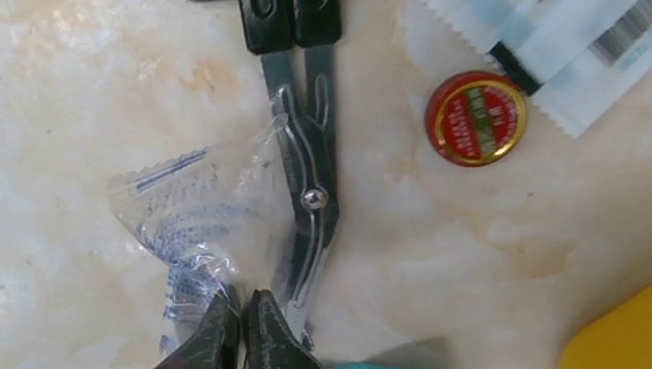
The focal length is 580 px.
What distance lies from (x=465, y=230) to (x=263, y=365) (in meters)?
0.104

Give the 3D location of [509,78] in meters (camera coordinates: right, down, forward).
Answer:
(0.049, -0.028, 0.164)

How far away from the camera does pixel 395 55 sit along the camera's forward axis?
0.533 ft

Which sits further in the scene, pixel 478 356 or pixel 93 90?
pixel 478 356

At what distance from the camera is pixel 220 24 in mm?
158

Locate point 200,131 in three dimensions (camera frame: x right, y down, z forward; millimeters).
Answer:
(-37, -15, 168)

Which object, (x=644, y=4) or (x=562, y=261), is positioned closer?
(x=644, y=4)

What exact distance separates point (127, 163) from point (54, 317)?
2.51 inches

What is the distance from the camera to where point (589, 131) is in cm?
17.2

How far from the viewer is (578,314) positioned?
0.630 feet

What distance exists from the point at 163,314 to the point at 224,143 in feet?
0.209

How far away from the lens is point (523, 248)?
0.602ft

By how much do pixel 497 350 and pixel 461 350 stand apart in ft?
0.039

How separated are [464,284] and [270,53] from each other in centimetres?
9.4

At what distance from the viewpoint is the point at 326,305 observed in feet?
0.619

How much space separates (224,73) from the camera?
162mm

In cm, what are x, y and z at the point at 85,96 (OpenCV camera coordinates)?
(-6.9, -2.6, 16.3)

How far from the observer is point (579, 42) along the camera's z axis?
0.162 meters

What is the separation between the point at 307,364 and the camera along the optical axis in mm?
94

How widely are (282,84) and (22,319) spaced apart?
0.122m
